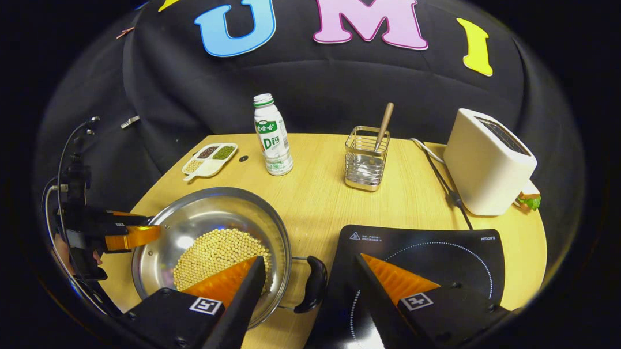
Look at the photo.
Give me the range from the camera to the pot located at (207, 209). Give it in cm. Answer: 27.0 cm
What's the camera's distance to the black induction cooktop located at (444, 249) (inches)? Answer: 7.2 in
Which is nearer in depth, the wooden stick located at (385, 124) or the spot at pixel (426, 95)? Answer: the wooden stick located at (385, 124)
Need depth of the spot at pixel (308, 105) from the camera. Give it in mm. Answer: 647 mm
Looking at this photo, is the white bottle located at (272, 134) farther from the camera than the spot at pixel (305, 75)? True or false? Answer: false
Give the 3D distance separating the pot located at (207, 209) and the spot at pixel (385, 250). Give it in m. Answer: 0.277 m
